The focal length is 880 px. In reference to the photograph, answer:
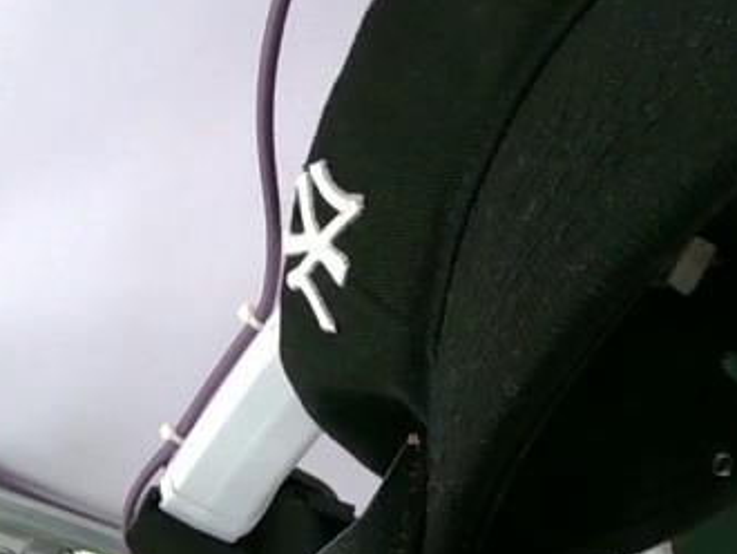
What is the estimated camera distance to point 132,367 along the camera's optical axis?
83.0 centimetres

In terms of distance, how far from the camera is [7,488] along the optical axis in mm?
871

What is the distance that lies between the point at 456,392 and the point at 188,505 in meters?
0.403

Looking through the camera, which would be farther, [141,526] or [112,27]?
[112,27]

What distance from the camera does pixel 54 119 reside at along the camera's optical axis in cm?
76.0

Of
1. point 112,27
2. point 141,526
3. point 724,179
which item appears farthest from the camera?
point 112,27

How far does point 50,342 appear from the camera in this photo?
0.825 m

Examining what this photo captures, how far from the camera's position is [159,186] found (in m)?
0.775

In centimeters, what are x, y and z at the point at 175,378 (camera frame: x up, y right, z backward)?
(-9.4, -18.0, -83.2)

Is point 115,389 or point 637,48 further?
point 115,389

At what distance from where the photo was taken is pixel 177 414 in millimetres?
845

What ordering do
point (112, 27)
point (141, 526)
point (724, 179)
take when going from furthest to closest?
point (112, 27) > point (141, 526) > point (724, 179)

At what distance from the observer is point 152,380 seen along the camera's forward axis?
0.834m

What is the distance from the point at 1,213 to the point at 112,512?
0.308 meters

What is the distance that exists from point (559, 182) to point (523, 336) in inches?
0.76

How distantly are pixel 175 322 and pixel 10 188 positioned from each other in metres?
0.176

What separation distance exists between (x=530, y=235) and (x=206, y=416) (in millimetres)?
387

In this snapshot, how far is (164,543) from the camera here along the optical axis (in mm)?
474

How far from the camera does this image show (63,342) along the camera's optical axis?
32.47 inches

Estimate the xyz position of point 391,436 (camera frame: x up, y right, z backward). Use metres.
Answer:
(-0.026, 0.004, -0.142)

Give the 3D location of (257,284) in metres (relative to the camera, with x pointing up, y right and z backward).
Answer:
(-0.007, -0.099, -0.800)

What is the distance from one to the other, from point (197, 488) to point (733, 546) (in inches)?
12.93
